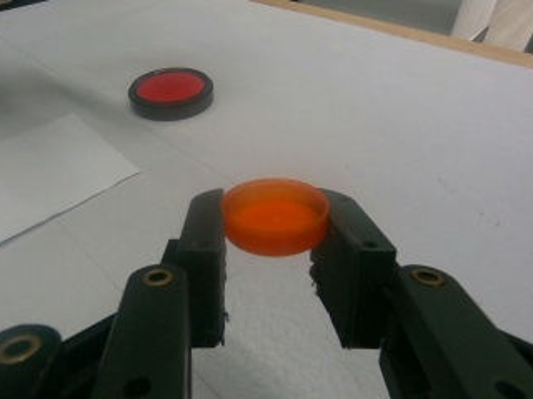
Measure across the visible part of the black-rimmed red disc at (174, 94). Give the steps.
Real span ≈ 6.6 cm
Opposite edges: (129, 94), (212, 94)
Span in the image = 212 - 129 = 83 px
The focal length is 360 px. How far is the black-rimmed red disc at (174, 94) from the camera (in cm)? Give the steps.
Distance from the camera = focal length * real span / span in the image = 360 * 6.6 / 83 = 28.6 cm
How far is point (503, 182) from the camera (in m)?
0.217
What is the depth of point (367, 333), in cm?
7.6
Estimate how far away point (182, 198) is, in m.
0.215
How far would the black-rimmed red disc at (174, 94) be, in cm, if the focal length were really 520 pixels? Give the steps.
Distance from the camera = focal length * real span / span in the image = 520 * 6.6 / 83 = 41.3 cm
